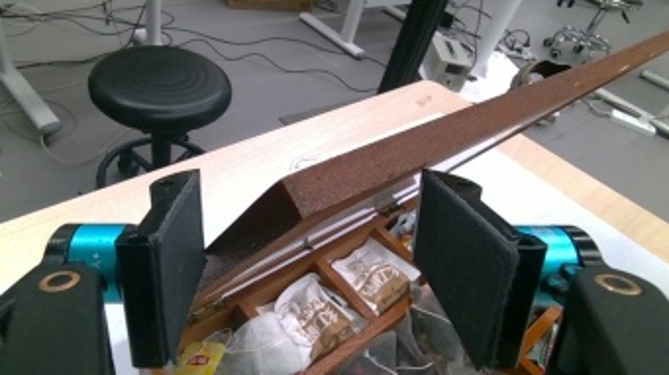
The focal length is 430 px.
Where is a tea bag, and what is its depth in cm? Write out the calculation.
Location: (371, 269)
Edge pixels: (356, 251), (400, 295)
Span in the image = √((400 - 356)² + (295 - 251)²) = 62 px
True span ≈ 4.3 cm
Distance = focal length · true span / span in the image = 430 · 4.3 / 62 = 29.8 cm
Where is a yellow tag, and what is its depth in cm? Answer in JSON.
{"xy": [201, 356], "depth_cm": 23.8}
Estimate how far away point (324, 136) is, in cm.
52.3
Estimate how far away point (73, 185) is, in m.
1.26
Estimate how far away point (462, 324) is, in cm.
8.7
